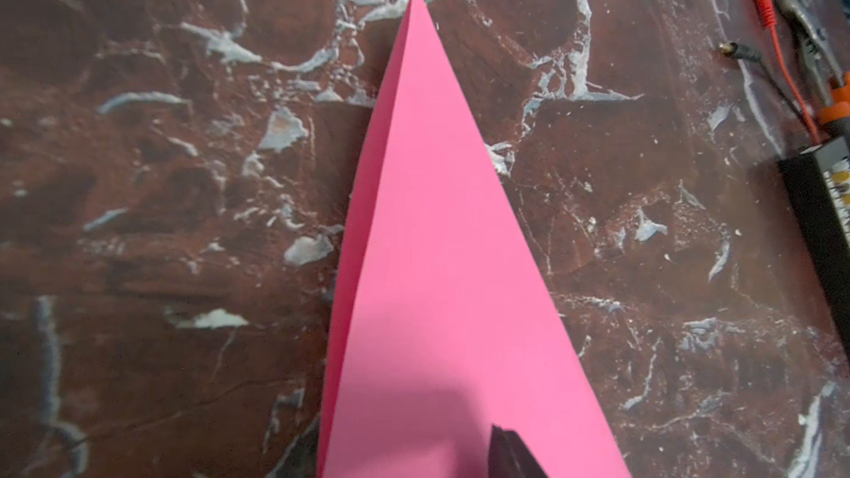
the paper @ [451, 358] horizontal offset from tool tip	Right 0.011 metres.
